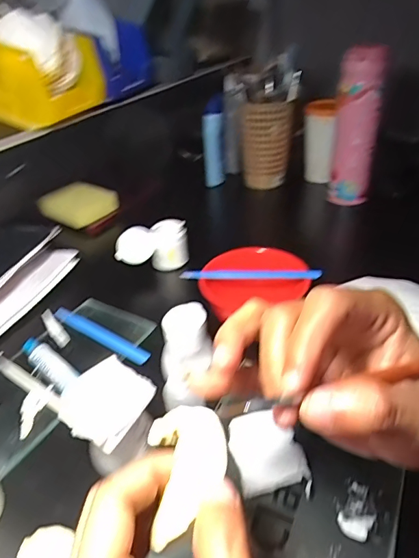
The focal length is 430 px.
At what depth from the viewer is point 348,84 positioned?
23.58 inches

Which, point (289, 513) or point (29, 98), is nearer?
point (289, 513)

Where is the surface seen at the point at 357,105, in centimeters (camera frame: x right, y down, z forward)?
(20.0, -23.5, 58.2)

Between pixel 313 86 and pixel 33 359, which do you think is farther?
pixel 313 86

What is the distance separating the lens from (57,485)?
343 millimetres

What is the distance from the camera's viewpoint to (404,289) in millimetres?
427

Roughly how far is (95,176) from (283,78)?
1.300 ft

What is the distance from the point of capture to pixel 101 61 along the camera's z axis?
1.694ft

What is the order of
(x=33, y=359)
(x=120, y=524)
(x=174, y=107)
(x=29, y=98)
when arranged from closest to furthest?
(x=120, y=524)
(x=33, y=359)
(x=29, y=98)
(x=174, y=107)

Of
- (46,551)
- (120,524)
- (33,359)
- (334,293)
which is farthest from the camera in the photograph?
(33,359)

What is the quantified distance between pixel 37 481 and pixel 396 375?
28.7cm

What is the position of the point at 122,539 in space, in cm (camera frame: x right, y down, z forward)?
(-3.5, 10.4, 17.2)

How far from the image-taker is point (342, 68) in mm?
583

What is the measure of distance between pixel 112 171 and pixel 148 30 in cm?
25.9

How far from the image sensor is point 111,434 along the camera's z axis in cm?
29.2

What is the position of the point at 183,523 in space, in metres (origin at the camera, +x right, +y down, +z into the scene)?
(-0.012, 0.110, 0.194)

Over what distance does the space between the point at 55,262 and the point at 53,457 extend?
0.893ft

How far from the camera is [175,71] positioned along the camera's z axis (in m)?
0.794

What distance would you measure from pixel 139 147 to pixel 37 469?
0.641 m

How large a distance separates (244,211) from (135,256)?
13.36 inches

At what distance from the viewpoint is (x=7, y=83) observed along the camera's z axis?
458 millimetres

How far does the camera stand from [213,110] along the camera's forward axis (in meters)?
0.727
